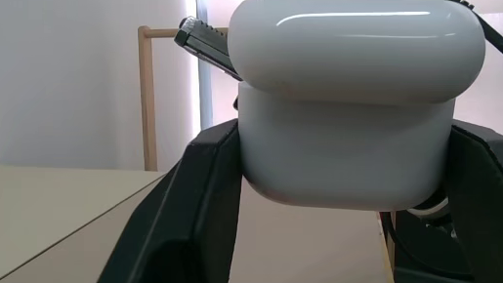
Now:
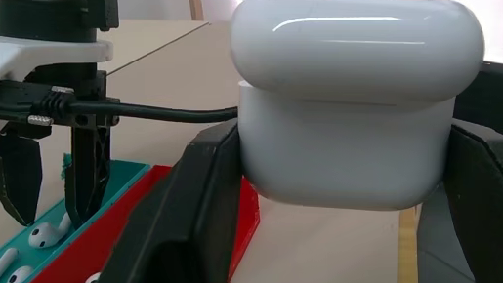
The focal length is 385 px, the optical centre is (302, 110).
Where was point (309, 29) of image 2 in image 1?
moved
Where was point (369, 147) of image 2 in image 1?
moved
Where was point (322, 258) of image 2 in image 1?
out of view
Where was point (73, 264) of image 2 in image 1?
out of view
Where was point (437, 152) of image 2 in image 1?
on the gripper
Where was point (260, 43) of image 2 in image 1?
moved
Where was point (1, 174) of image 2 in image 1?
out of view
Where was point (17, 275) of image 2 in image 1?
out of view
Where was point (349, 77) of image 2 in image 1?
moved
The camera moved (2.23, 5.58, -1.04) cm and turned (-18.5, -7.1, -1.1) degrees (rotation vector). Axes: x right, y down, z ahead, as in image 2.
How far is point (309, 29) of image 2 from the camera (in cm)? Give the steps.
Same point in image 1: it moved, so can't triangulate
Estimated depth ≈ 7.2 cm
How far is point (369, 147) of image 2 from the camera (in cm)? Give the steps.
Same point in image 1: it moved, so can't triangulate
Estimated depth ≈ 8.7 cm
